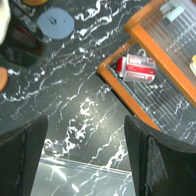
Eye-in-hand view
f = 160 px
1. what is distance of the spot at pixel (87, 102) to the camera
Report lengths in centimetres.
about 38.3 centimetres
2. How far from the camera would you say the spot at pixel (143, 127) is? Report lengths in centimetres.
about 10.8 centimetres
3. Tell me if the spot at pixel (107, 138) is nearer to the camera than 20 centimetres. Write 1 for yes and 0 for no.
0
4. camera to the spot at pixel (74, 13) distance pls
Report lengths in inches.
about 16.1 inches
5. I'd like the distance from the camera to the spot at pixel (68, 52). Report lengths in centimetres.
about 39.3 centimetres
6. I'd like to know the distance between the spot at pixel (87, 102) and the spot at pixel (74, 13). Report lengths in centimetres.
about 22.9 centimetres
